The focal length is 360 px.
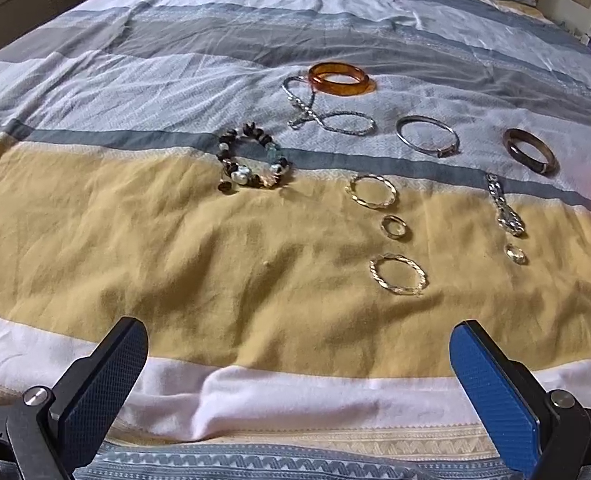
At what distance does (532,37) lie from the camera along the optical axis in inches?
29.34

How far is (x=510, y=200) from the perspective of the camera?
11.45 inches

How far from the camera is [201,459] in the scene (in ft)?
0.475

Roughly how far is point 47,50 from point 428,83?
61.5 cm

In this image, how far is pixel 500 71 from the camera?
1.649 ft

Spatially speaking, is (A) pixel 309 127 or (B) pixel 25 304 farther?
(A) pixel 309 127

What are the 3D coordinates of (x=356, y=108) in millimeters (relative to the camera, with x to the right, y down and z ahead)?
(64, -139, 356)

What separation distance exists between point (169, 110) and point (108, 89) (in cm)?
10.3

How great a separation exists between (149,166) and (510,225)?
1.028 ft

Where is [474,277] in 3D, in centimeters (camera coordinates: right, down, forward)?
(12.4, 2.8, 22.5)

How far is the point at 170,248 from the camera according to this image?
0.231 metres

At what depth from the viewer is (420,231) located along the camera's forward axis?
0.857 feet

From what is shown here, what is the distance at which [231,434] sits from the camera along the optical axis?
170mm

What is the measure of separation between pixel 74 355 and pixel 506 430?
0.216m

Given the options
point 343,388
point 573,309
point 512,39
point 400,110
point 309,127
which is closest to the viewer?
point 343,388

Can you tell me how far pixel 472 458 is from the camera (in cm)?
14.7

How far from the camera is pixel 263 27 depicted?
19.53 inches

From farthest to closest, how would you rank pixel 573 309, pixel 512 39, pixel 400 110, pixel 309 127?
pixel 512 39, pixel 400 110, pixel 309 127, pixel 573 309

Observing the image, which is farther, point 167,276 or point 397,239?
point 397,239

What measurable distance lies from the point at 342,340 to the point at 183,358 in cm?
9.3

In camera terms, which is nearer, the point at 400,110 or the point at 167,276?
the point at 167,276

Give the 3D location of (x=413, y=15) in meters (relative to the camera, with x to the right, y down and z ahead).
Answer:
(0.259, -0.488, 0.640)

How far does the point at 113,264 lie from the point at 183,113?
6.90 inches
